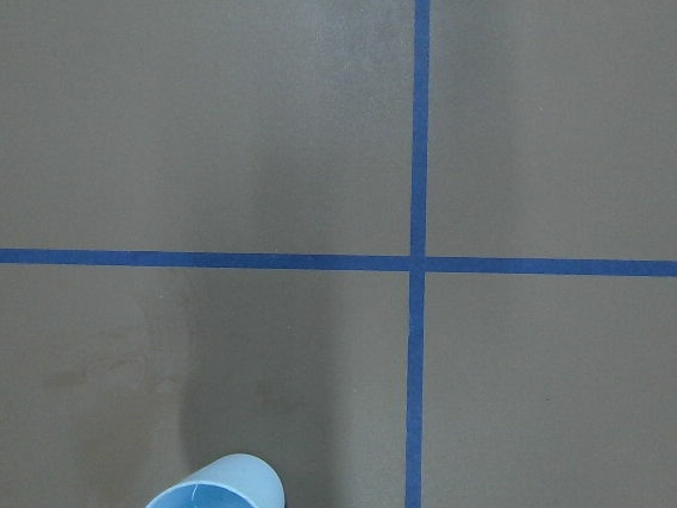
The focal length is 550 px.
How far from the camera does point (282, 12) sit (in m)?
0.367

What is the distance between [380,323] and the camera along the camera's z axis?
13.96 inches

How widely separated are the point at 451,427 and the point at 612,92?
23.8 centimetres

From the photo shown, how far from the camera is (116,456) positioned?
36.1 centimetres

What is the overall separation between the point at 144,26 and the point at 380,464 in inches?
13.04

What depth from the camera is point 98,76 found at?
14.68 inches

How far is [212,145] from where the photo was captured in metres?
0.366

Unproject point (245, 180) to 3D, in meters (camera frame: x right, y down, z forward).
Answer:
(-0.062, -0.049, 0.364)

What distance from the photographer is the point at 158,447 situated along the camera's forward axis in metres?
0.360

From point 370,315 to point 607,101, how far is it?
0.671ft

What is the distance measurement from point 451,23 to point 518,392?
0.242 metres

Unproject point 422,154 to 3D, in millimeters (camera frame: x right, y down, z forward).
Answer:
(55, -65, 357)

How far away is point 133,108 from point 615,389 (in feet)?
1.190

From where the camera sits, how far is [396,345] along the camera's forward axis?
1.159ft

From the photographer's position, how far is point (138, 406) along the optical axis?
362 millimetres

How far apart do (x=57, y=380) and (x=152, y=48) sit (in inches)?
9.17

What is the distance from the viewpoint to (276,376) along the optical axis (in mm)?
357

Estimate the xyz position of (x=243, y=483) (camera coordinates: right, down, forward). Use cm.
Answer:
(-5.0, 12.1, 29.0)
